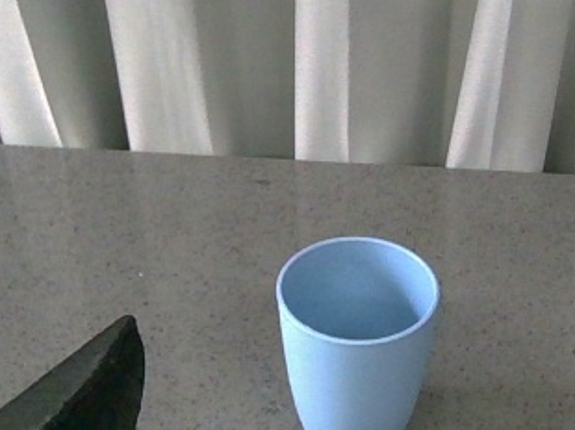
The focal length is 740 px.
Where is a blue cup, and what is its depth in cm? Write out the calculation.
Position in the image: (358, 345)
Edge pixels: (284, 352), (429, 352)
Apparent size = 429 - 284 = 145 px
True size ≈ 6.9 cm
Depth = focal length * true size / apparent size = 740 * 6.9 / 145 = 35.2 cm
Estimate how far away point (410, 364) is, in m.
0.348
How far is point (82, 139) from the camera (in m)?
0.683
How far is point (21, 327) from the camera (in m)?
0.477
